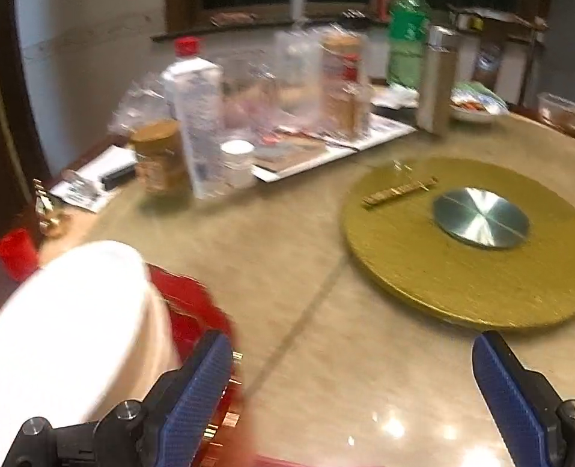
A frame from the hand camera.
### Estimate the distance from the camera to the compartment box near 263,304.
not visible

### Is a gold turntable in the frame?
yep

### please estimate depth for the point at 275,0
~141.9 cm

